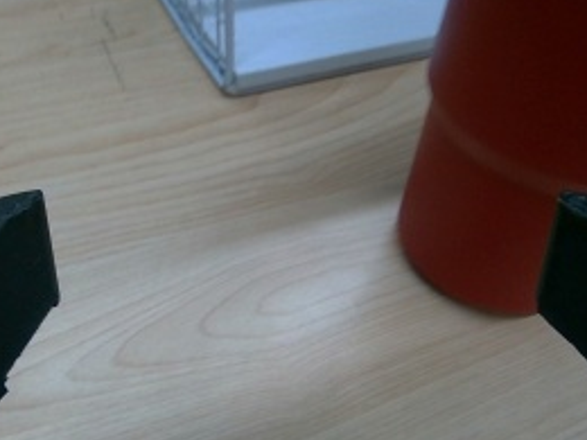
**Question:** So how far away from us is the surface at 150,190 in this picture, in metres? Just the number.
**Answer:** 0.208

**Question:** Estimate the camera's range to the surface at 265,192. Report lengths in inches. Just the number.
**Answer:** 8.4

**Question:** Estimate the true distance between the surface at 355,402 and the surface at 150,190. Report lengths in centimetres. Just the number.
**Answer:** 12.0

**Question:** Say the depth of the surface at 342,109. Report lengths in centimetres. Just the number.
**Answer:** 26.3

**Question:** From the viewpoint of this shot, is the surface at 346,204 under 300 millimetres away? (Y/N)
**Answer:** Y

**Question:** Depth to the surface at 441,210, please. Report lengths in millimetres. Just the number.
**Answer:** 165

